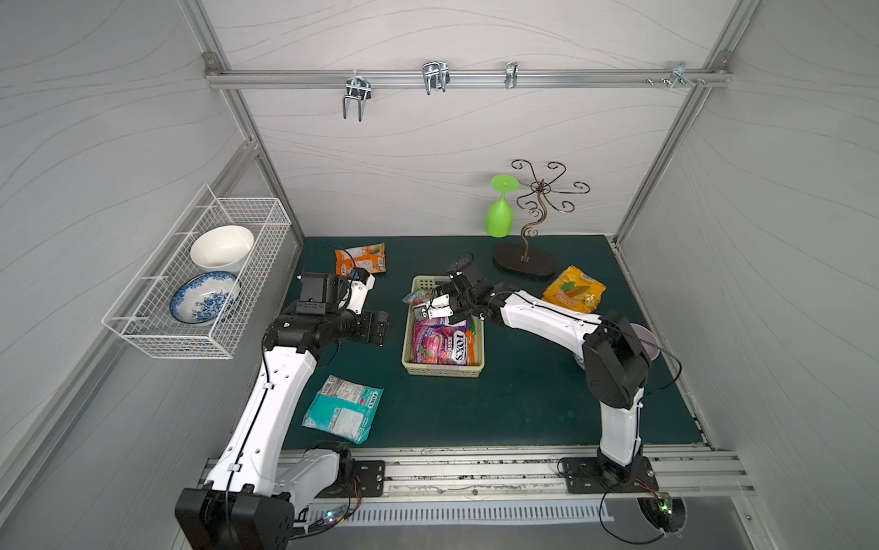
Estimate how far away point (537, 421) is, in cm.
83.7
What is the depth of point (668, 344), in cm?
103.3
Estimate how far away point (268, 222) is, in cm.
72.2
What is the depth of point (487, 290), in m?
0.725
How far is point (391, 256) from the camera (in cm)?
118.7
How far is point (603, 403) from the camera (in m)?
0.535
